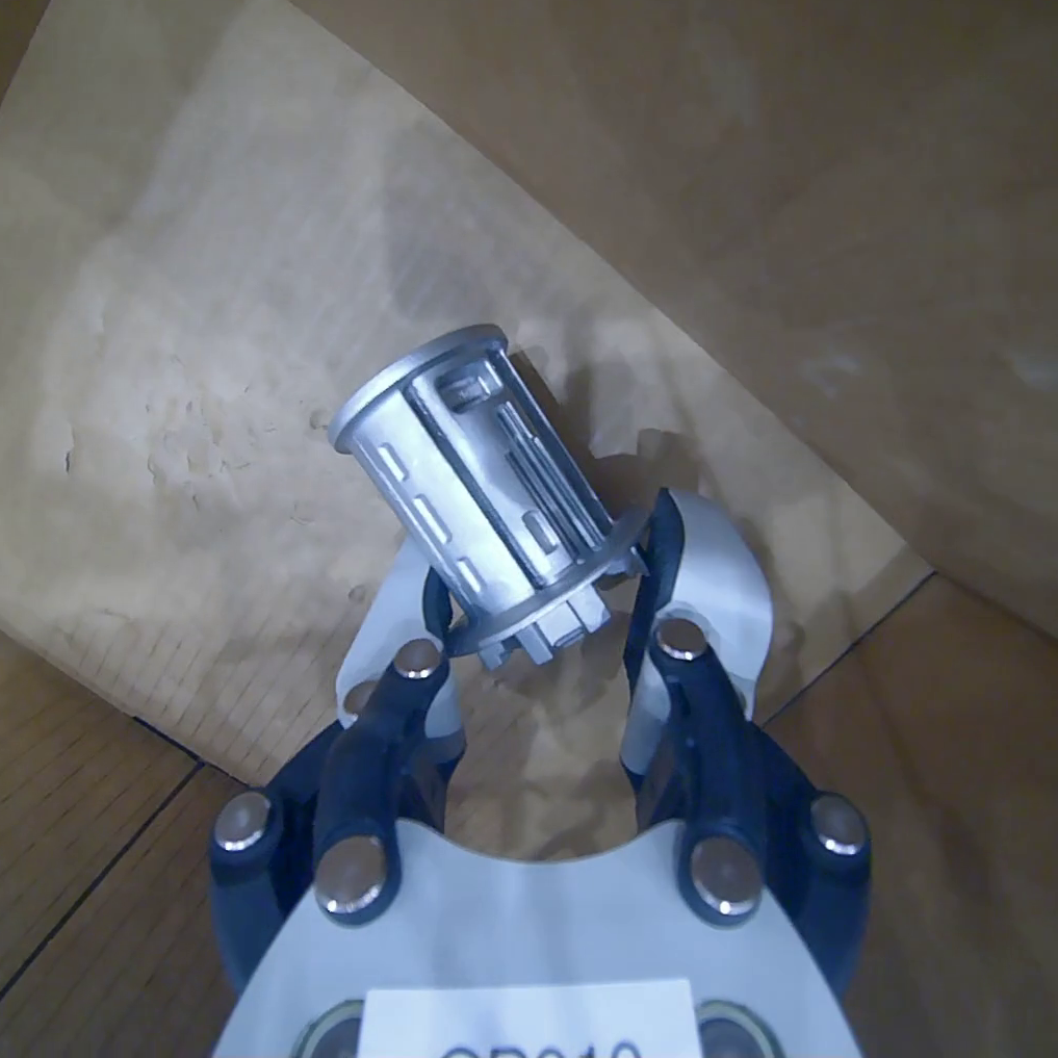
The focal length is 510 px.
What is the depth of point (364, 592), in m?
0.156
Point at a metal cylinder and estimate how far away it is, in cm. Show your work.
Position in the image: (455, 441)
Opposite edges: (401, 359), (582, 636)
Size in pixels = sqrt((582 - 401)^2 + (636 - 359)^2) = 331 px
Physical size ≈ 5.9 cm
Depth = focal length * physical size / size in pixels = 510 * 5.9 / 331 = 9.1 cm
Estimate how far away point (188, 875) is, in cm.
15.3
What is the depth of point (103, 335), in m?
0.136
